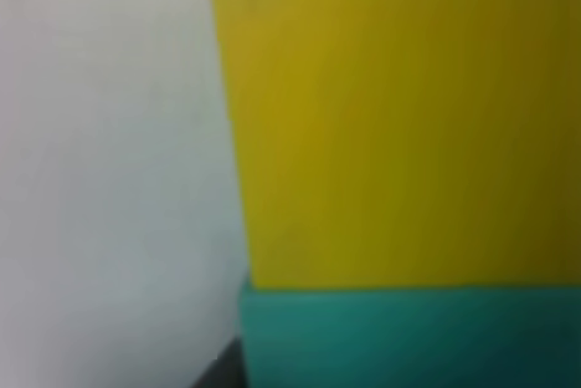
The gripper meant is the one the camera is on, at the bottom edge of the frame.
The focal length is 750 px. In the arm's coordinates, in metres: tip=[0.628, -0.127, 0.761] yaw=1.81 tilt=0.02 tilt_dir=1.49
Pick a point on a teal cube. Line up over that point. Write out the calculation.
Teal cube: at (420, 381)
Going straight down, the gripper lands at: (402, 377)
Error right in the picture ~ 0.001 m
Error up in the picture ~ 0.016 m
Picture right, in the arm's axes = (cos(yaw), sin(yaw)) = (cos(1.81), sin(1.81)) = (-0.237, 0.972)
Picture up, in the arm's axes = (-sin(yaw), cos(yaw)) = (-0.972, -0.237)
Move = error right * picture right + error up * picture up = 0.001 * (-0.237, 0.972) + 0.016 * (-0.972, -0.237) = (-0.016, -0.003) m
New position = tip + move = (0.628, -0.127) + (-0.016, -0.003) = (0.612, -0.130) m
Length of the move = sqrt((-0.016)**2 + (-0.003)**2) = 0.016 m
Lined up before the move (within 0.02 m)? 0.016 < 0.02, so yes
